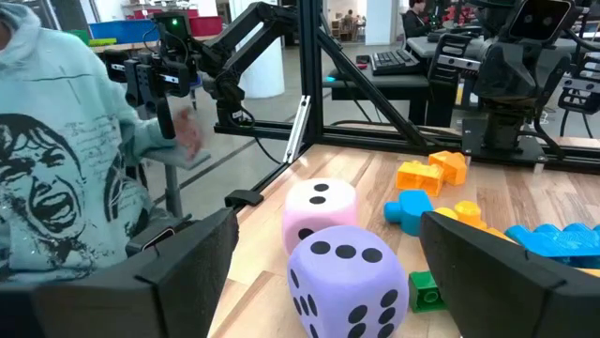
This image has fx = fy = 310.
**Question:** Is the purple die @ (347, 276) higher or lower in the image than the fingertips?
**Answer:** lower

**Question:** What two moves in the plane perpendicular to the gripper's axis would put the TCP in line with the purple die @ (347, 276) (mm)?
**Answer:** 24 right / 97 down

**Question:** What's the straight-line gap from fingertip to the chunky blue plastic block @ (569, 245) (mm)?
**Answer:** 332

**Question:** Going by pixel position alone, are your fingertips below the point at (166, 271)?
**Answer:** no

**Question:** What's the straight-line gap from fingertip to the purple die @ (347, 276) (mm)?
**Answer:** 134

